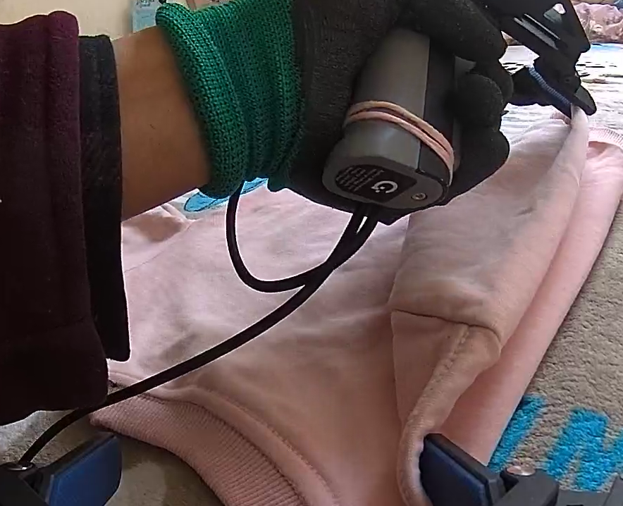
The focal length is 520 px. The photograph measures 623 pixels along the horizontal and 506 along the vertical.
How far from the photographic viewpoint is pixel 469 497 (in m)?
0.10

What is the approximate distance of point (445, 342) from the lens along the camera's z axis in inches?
6.32

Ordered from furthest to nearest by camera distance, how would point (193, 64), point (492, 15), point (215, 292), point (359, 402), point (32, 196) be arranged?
point (215, 292) > point (492, 15) > point (359, 402) > point (193, 64) > point (32, 196)

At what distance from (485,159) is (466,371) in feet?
0.28

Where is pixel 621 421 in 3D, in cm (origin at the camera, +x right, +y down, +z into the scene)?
(10.0, 5.0, 14.0)

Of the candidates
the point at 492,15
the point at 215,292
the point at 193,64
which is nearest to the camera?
the point at 193,64

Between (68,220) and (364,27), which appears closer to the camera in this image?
(68,220)

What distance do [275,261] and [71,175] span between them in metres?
0.18

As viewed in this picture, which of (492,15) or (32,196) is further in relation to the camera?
(492,15)

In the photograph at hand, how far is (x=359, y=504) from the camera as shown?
13.8 centimetres

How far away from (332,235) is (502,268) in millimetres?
147

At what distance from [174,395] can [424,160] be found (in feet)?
0.43

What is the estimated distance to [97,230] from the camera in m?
0.14

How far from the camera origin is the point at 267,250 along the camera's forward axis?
320mm

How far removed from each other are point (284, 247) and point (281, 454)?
0.17m

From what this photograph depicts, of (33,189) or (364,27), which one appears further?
(364,27)

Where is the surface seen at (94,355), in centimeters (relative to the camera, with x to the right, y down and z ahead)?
(-5.9, 2.7, 13.3)

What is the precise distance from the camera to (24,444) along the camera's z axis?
212 mm

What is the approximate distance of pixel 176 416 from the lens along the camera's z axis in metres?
0.19

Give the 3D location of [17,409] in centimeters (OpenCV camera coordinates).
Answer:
(-8.5, 4.4, 13.0)

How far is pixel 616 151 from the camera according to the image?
12.22 inches

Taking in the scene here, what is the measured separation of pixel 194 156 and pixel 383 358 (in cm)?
10.1

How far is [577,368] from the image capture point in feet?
0.55
